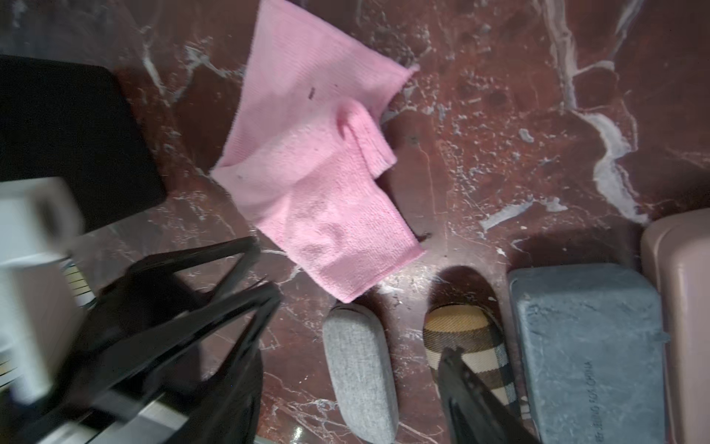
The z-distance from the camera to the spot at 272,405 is 0.401 meters.
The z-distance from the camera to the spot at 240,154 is 0.236 meters.
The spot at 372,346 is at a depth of 0.230 meters.
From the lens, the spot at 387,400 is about 0.251 meters away.
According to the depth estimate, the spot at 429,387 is 0.259 meters from the camera.
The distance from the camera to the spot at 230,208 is 0.275 meters.
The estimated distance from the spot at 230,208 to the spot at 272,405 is 0.317 meters.
